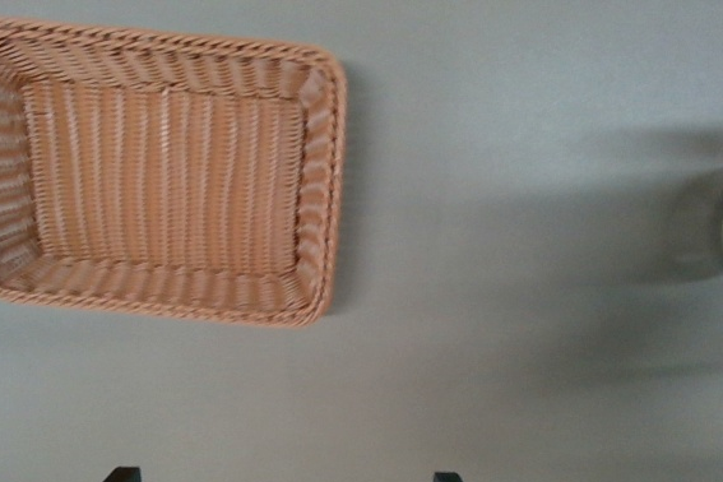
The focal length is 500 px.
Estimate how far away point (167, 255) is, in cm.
51.4
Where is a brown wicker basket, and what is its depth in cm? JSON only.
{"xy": [143, 171], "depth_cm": 49.0}
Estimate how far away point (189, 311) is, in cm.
47.4
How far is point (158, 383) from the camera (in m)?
0.558
